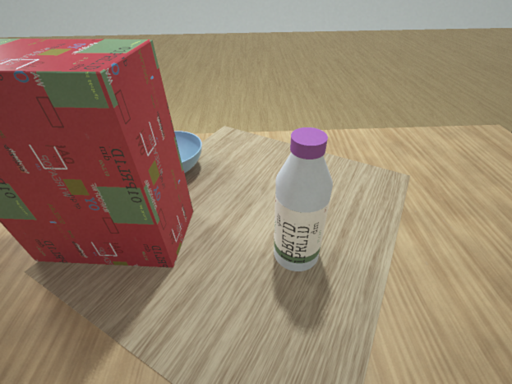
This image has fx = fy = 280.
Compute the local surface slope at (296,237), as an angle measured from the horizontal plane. 90°.
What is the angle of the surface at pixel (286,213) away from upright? 0°.
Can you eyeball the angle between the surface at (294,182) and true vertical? 24°.
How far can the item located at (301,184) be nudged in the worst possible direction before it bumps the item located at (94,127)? 11.2 cm.
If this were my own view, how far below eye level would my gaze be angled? 41°.
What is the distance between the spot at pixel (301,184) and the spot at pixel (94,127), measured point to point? 16.2 cm.
